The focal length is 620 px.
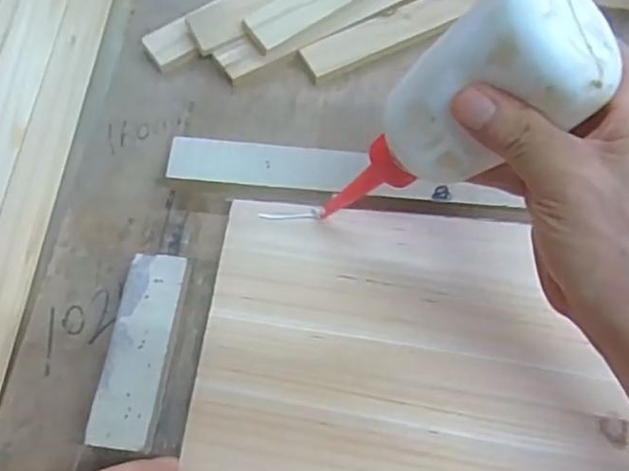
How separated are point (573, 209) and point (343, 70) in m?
0.23

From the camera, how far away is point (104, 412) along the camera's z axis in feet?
1.03

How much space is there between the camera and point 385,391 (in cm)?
33.0

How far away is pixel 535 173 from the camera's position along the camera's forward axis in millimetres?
246

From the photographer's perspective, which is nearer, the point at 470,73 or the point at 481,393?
the point at 470,73

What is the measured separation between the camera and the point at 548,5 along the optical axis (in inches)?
9.08

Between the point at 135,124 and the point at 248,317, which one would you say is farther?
the point at 135,124

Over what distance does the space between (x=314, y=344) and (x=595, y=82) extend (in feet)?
0.62

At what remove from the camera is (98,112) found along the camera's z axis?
410mm

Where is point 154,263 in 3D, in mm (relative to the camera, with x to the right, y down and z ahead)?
(-90, 16, 350)

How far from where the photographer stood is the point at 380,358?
1.104 feet

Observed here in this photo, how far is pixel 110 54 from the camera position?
0.44 meters

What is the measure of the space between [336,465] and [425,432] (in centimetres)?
5.0

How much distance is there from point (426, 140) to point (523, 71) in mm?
56

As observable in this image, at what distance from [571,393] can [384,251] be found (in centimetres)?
12.9

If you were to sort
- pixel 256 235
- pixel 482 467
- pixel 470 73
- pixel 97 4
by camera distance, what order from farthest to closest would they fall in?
pixel 97 4 > pixel 256 235 > pixel 482 467 > pixel 470 73

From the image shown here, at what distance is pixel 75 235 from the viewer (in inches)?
14.62

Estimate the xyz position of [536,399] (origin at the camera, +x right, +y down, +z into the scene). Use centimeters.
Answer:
(12.1, 9.0, 33.4)

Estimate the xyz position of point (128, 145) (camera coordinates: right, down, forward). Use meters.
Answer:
(-0.118, -0.057, 0.397)

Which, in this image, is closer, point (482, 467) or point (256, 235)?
point (482, 467)

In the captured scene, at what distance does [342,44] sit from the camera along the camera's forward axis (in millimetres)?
432

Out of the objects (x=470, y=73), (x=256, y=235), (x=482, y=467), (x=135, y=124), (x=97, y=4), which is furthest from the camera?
(x=97, y=4)

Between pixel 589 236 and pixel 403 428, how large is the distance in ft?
0.48
